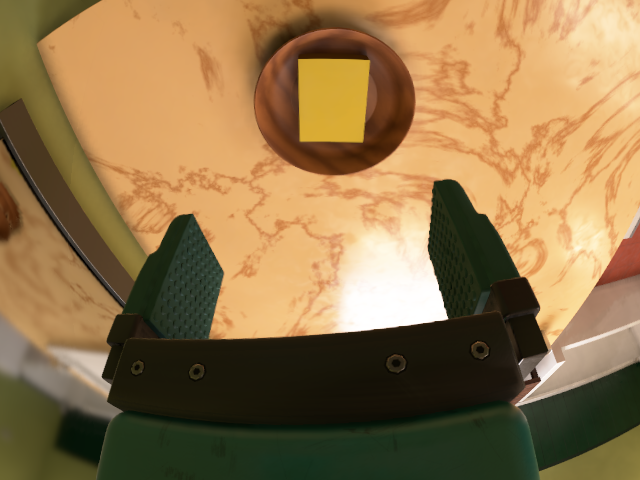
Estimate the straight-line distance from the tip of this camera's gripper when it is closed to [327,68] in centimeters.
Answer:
26.8

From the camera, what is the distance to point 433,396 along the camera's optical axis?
53 mm

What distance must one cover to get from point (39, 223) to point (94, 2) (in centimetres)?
44.2

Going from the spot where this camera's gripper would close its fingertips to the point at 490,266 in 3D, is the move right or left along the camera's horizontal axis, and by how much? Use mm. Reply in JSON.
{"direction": "right", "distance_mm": 49}

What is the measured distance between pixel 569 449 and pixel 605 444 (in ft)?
1.690

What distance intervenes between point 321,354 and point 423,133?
41.7 centimetres

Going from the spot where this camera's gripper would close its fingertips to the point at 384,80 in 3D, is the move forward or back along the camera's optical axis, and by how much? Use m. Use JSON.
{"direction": "forward", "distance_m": 0.222}

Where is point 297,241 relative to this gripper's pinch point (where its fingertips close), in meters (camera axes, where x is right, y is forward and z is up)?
(-0.037, 0.427, -0.006)

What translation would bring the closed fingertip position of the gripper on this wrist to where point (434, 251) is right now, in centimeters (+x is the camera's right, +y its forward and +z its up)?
(4.8, -0.7, -0.8)

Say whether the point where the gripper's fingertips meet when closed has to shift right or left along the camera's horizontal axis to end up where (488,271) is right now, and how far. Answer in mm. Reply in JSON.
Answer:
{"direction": "right", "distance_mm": 47}

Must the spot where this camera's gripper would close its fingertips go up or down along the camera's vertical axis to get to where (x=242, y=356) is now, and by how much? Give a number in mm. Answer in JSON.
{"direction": "down", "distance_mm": 29}

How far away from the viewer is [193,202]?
49.8 cm

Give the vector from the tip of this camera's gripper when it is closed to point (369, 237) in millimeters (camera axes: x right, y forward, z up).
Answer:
(88, 420, 1)

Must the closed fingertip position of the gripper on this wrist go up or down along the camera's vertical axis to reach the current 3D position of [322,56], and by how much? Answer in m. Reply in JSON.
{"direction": "up", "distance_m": 0.203}

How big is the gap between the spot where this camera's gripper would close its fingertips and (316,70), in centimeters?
26.7

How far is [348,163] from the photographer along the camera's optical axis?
1.360 ft

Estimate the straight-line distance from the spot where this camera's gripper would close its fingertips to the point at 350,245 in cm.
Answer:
43.7

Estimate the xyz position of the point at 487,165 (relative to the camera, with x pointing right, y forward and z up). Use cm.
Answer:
(26.2, 44.5, 11.6)

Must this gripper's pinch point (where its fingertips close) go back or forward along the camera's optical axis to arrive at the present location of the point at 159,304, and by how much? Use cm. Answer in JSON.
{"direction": "back", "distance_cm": 3.8}

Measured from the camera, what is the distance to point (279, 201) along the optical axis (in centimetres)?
49.9
